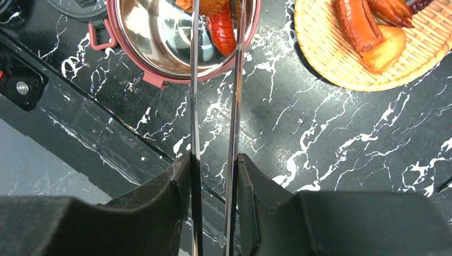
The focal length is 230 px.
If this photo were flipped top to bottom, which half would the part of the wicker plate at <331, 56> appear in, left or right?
right

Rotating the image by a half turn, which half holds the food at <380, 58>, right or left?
left

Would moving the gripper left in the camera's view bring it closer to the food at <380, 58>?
no

